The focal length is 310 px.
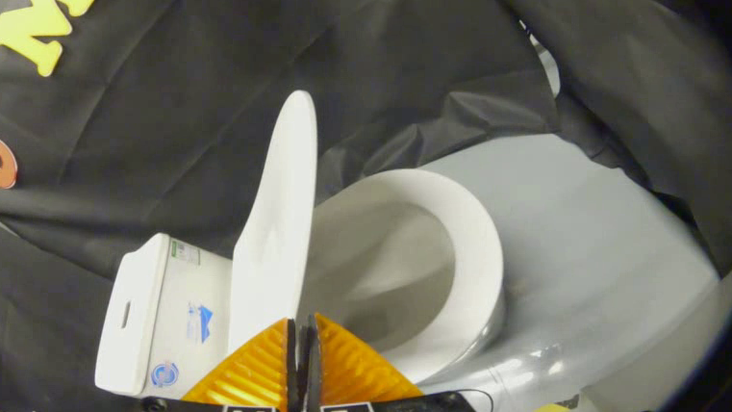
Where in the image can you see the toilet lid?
[279, 222]

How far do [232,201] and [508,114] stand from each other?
0.992 metres

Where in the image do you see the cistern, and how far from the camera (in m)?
(160, 318), 0.389 m

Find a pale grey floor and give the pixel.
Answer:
(593,249)

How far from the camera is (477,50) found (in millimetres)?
703

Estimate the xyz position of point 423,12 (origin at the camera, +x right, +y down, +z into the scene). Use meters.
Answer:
(0.181, -0.561, 0.638)

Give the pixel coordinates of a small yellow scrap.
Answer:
[551,411]

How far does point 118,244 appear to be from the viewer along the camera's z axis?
3.258 ft

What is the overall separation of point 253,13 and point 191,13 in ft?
0.522

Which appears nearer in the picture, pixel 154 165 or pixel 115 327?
pixel 115 327

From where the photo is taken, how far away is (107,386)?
0.281 meters

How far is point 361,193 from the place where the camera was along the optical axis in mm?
455

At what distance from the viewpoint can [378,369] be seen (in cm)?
10.2

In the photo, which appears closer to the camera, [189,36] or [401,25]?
[189,36]

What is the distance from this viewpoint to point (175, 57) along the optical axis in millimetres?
596

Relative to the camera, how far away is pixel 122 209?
88.2 cm

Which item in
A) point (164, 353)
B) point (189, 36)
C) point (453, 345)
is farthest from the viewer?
point (189, 36)

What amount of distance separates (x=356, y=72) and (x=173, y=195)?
0.773 metres

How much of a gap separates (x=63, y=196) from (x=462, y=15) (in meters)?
1.458

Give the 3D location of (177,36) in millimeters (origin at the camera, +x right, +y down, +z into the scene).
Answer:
(-446, -496, 554)

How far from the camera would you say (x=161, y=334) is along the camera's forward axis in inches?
14.60
